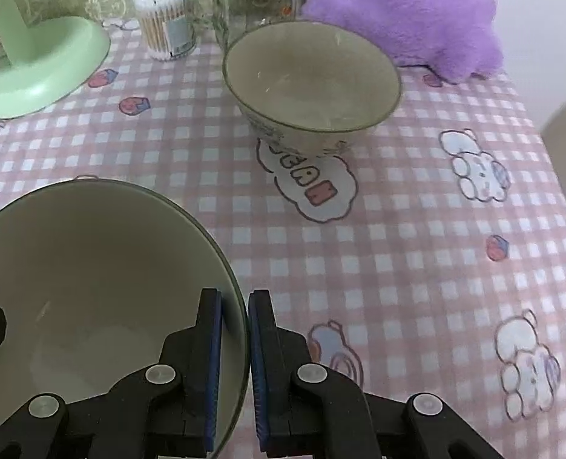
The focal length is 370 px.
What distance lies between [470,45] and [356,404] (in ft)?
1.225

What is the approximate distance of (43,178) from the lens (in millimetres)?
265

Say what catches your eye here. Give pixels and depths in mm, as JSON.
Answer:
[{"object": "pink checked tablecloth", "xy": [416, 252], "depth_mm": 257}, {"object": "purple plush toy", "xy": [411, 11], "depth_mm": 297}]

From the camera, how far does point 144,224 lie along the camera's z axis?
0.135m

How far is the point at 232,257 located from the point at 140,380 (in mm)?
175

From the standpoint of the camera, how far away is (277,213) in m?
0.264

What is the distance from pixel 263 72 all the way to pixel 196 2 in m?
0.110

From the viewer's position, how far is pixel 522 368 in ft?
0.718

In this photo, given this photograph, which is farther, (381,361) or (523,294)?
(523,294)

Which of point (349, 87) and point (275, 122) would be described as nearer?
point (275, 122)

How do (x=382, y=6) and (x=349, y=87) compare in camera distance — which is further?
(x=382, y=6)

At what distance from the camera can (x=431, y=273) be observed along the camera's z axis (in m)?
0.250

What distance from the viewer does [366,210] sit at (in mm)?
270

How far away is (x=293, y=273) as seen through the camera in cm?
24.4

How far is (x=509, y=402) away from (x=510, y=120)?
0.278 meters

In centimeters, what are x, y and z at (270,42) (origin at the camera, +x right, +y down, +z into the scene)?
(-0.6, -14.6, 26.6)

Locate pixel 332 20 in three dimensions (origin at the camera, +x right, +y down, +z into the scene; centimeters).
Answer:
(5.3, -20.0, 32.0)

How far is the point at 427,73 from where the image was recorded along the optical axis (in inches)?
13.92
